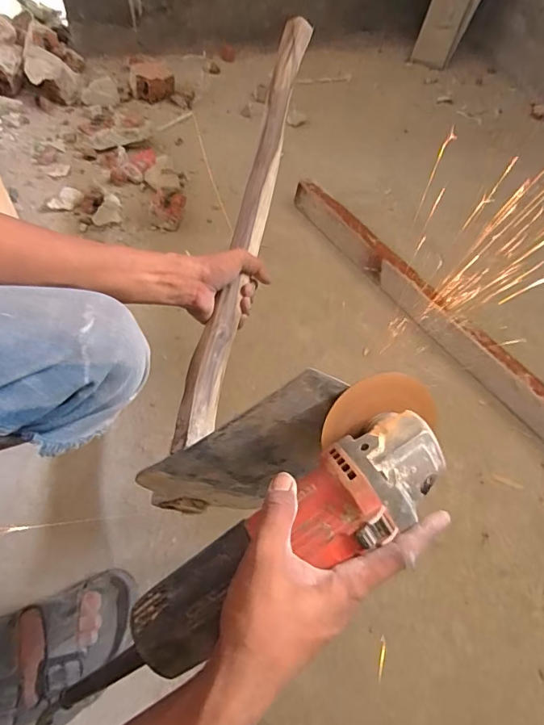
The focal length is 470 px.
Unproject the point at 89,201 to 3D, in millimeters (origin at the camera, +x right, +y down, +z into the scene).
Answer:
(-350, -308, 895)

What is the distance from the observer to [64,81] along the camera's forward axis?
3.511ft

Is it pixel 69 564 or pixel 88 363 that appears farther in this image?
pixel 69 564

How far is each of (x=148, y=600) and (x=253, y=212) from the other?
45.8 cm

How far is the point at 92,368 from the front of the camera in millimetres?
401

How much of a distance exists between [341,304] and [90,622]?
23.18 inches

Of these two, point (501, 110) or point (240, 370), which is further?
point (501, 110)

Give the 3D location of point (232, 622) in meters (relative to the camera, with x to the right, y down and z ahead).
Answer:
(-0.023, 0.149, 0.268)

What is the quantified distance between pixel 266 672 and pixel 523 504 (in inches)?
20.93

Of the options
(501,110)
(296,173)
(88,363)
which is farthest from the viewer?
(501,110)

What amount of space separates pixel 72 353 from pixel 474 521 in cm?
54.8

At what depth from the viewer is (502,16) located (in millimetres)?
1309

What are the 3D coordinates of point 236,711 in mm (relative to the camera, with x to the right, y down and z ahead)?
(-19, 186, 249)

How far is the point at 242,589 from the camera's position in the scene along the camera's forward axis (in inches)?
10.76

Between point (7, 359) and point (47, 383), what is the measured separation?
1.38 inches

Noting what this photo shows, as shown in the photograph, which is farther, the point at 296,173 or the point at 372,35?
the point at 372,35

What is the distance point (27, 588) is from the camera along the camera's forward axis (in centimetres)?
54.3

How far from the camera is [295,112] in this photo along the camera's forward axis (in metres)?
1.125

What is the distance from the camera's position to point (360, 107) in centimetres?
123.8

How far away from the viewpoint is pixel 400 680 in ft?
1.717

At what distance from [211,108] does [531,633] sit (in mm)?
1192

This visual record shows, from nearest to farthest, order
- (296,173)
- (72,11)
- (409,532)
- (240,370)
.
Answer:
1. (409,532)
2. (240,370)
3. (296,173)
4. (72,11)

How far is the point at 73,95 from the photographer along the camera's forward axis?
1079mm
